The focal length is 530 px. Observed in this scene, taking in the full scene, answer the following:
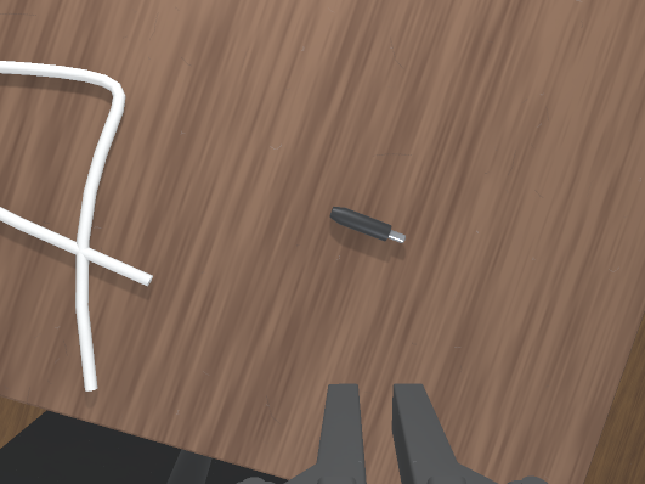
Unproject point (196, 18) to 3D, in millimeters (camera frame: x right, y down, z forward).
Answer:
(-74, -131, 315)

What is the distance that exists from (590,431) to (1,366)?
36.9cm

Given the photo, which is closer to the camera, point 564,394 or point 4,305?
point 4,305

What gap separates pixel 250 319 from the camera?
0.326 m

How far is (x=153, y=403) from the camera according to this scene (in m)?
0.324

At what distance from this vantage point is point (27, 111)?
1.019 ft

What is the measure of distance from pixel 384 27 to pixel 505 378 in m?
0.234

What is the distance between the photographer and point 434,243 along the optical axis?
0.333 meters

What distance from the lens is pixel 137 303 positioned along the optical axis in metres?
0.321

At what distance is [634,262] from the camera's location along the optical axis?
13.55 inches

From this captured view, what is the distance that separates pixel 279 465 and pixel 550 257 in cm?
21.6

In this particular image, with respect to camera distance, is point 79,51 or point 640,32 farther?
point 640,32

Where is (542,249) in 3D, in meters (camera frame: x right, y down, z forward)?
(0.141, 0.005, 0.339)

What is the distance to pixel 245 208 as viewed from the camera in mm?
323

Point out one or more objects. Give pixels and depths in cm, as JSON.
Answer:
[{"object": "plug", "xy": [365, 224], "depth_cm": 31.8}]

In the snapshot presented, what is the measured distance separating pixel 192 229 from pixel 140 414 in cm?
11.6

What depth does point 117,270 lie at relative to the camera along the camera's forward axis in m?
0.313
